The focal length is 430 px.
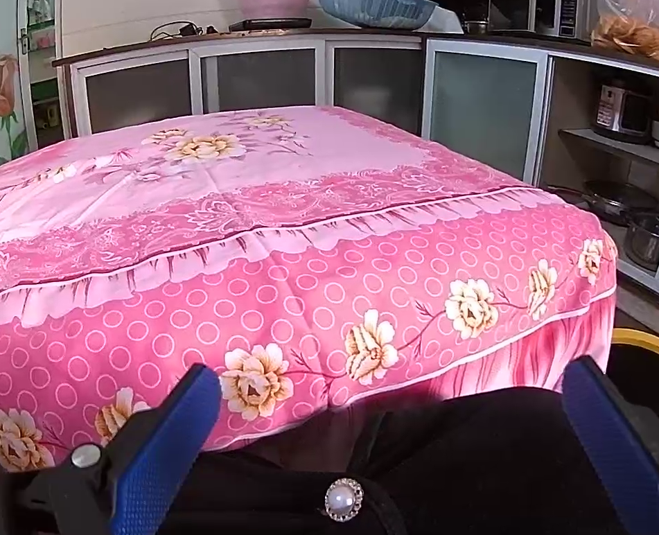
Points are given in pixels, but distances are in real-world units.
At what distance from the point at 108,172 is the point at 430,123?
4.766 feet

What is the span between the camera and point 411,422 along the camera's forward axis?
0.785ft

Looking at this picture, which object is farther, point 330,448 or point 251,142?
point 251,142

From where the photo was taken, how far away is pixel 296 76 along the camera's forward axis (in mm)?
1453

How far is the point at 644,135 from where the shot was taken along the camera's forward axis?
44.28 inches

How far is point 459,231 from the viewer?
0.359 metres

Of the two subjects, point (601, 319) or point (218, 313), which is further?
point (601, 319)

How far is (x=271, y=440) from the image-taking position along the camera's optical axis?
270 millimetres

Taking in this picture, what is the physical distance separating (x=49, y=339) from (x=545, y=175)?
1.434 meters

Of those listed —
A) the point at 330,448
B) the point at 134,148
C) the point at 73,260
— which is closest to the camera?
the point at 330,448

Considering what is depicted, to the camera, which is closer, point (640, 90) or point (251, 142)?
point (251, 142)

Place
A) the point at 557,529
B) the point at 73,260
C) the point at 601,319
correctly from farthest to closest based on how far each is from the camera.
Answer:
1. the point at 601,319
2. the point at 73,260
3. the point at 557,529

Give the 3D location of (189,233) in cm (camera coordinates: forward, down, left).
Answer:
(35.8, -2.8, 12.3)

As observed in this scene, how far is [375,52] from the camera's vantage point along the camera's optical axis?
1.545 metres

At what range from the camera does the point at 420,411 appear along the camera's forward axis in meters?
0.248

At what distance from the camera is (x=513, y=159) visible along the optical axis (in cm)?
133.5

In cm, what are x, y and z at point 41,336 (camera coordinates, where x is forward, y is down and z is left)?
(23.9, 4.8, 19.7)

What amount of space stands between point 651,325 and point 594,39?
0.881 m

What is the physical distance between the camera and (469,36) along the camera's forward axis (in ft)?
4.397

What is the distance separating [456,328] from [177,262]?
217mm

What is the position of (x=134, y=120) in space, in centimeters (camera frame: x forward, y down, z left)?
(129.7, -48.8, 68.7)

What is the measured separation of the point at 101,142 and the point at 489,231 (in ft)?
2.313

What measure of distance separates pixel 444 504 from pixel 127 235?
0.332 meters
